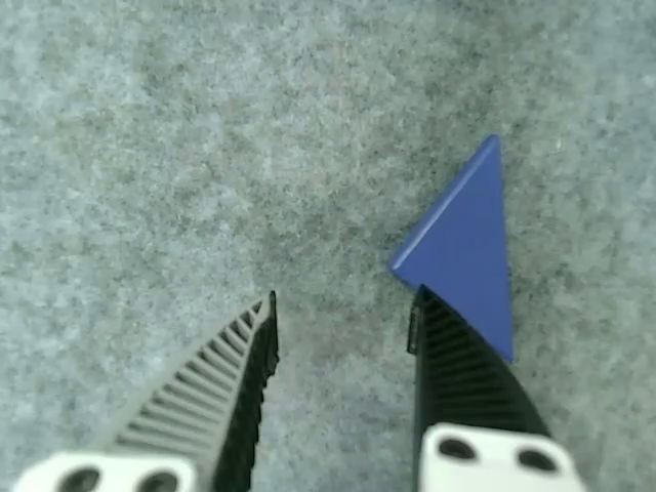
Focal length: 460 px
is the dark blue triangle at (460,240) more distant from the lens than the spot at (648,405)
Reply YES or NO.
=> NO
